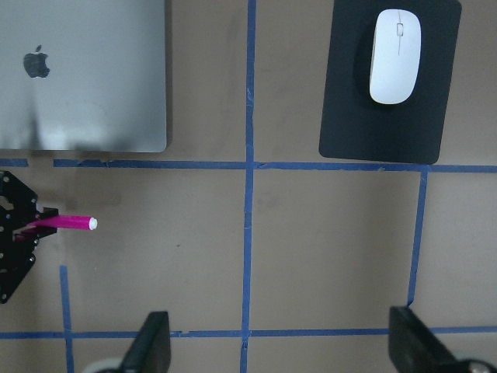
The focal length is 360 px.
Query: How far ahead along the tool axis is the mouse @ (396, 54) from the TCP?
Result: 11.8in
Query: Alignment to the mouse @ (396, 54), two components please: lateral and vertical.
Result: Right: 6.5in and up: 7.3in
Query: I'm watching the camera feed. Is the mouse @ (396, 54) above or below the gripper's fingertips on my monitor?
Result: Above
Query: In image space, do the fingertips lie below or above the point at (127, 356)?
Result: Above
